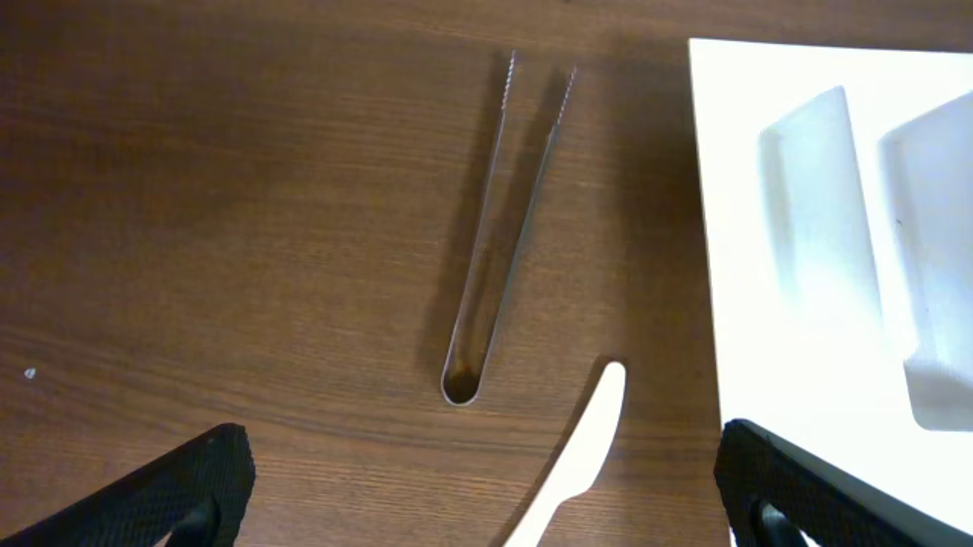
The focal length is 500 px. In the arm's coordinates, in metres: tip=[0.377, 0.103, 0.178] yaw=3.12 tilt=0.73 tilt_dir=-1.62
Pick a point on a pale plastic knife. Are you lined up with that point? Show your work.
Pale plastic knife: pixel (579, 462)
Where the gripper would land if it went straight down: (477, 424)
Error right in the picture ≈ 0.057 m
Error up in the picture ≈ -0.020 m
Picture right, in the arm's axes = (cos(yaw), sin(yaw)) = (cos(3.12), sin(3.12)) = (-1.000, 0.022)
Picture up, in the arm's axes = (-sin(yaw), cos(yaw)) = (-0.022, -1.000)
Move = error right · picture right + error up · picture up = 0.057 · (-1.000, 0.022) + (-0.020) · (-0.022, -1.000) = (-0.057, 0.021) m
Goal = tip + move = (0.377, 0.103) + (-0.057, 0.021) = (0.320, 0.124) m
Distance to move = √((-0.057)² + 0.021²) = 0.061 m
Lined up (within 0.02 m)? 0.061 ≥ 0.02, so no
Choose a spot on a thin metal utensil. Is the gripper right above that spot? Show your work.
Thin metal utensil: pixel (461, 380)
Where the gripper would land if it went straight down: (477, 424)
Error right in the picture ≈ -0.009 m
Error up in the picture ≈ 0.024 m
Picture right, in the arm's axes = (cos(yaw), sin(yaw)) = (cos(3.12), sin(3.12)) = (-1.000, 0.022)
Picture up, in the arm's axes = (-sin(yaw), cos(yaw)) = (-0.022, -1.000)
Move = error right · picture right + error up · picture up = -0.009 · (-1.000, 0.022) + 0.024 · (-0.022, -1.000) = (0.008, -0.024) m
Goal = tip + move = (0.377, 0.103) + (0.008, -0.024) = (0.385, 0.079) m
Distance to move = √(0.008² + (-0.024)²) = 0.025 m
Lined up (within 0.02 m)? 0.025 ≥ 0.02, so no
